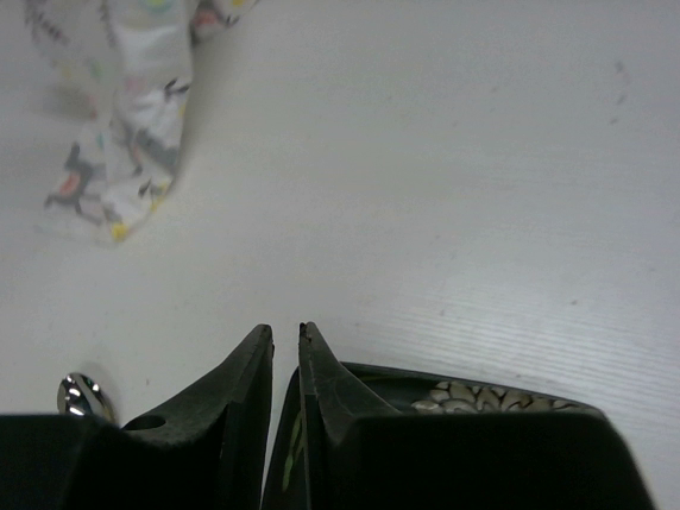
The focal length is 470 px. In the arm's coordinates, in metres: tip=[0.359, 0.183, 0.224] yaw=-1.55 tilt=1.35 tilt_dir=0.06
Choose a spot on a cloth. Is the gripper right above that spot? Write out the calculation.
Cloth: at (118, 39)
Where the gripper would land: (354, 428)
Offset right in the image ≈ -0.142 m
Offset up in the image ≈ 0.260 m
Image right, in the arm's axes = (cos(yaw), sin(yaw)) = (cos(-1.55), sin(-1.55)) = (0.021, -1.000)
Image up, in the arm's axes = (-sin(yaw), cos(yaw)) = (1.000, 0.021)
Move = offset right * image right + offset up * image up = -0.142 * (0.021, -1.000) + 0.260 * (1.000, 0.021) = (0.257, 0.147) m
Target = tip + move = (0.359, 0.183) + (0.257, 0.147) = (0.616, 0.330) m
Length of the move = sqrt(0.257^2 + 0.147^2) = 0.296 m
Lined up (within 0.02 m)? 0.296 >= 0.02, so no
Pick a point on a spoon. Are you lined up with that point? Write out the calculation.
Spoon: at (79, 395)
Where the gripper would land: (354, 428)
Offset right in the image ≈ -0.192 m
Offset up in the image ≈ 0.027 m
Image right, in the arm's axes = (cos(yaw), sin(yaw)) = (cos(-1.55), sin(-1.55)) = (0.021, -1.000)
Image up, in the arm's axes = (-sin(yaw), cos(yaw)) = (1.000, 0.021)
Move = offset right * image right + offset up * image up = -0.192 * (0.021, -1.000) + 0.027 * (1.000, 0.021) = (0.023, 0.193) m
Target = tip + move = (0.359, 0.183) + (0.023, 0.193) = (0.382, 0.376) m
Length of the move = sqrt(0.023^2 + 0.193^2) = 0.194 m
Lined up (within 0.02 m)? 0.194 >= 0.02, so no
